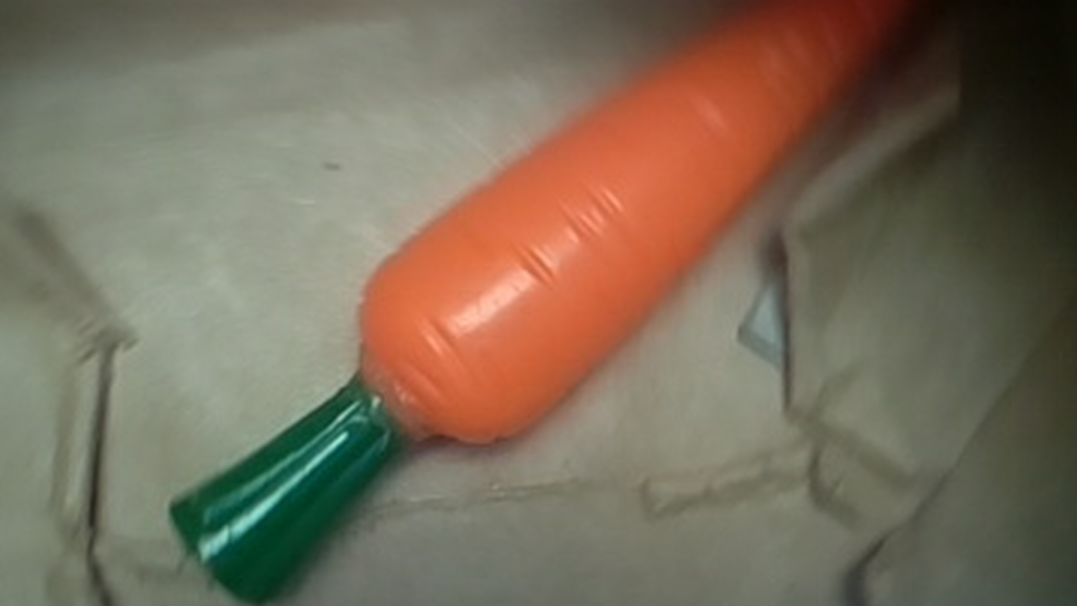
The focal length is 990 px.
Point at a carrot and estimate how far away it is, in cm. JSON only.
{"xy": [526, 283], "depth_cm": 12.3}
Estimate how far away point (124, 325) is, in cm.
13.7
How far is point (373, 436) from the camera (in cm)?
13.2
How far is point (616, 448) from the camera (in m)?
0.141
